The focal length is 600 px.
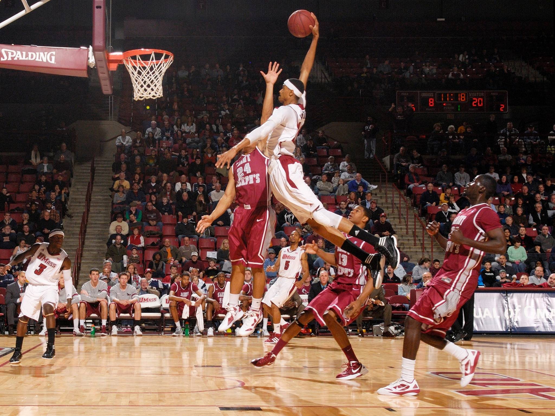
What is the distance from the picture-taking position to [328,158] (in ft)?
64.6

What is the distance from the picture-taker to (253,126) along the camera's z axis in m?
20.4

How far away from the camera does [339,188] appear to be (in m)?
17.1

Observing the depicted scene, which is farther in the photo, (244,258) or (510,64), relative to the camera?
(510,64)

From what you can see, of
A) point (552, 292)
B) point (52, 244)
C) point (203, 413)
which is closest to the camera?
point (203, 413)

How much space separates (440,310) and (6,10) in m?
24.3

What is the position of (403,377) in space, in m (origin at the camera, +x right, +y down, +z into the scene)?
(1.14, 1.53, 5.46)

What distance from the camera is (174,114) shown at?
68.7 ft

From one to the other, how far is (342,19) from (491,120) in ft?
27.1

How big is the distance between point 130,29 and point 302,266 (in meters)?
17.0

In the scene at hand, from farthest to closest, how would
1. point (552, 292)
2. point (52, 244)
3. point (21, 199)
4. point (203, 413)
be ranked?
point (21, 199)
point (552, 292)
point (52, 244)
point (203, 413)

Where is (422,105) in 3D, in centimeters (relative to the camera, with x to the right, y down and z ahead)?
(518, -366, 2150)

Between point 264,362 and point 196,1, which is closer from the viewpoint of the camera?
point 264,362

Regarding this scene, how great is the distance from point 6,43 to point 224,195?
2130 cm

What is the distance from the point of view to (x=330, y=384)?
19.5 ft

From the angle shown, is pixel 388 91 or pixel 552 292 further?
pixel 388 91

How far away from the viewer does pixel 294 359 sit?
26.7 feet

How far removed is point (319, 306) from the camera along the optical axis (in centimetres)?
657

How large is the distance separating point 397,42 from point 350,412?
2331 centimetres

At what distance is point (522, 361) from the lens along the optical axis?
27.2 ft

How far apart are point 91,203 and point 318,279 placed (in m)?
8.58

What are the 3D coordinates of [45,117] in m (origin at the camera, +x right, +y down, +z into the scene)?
(-8.14, -3.19, 21.14)

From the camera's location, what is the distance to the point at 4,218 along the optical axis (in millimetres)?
15320
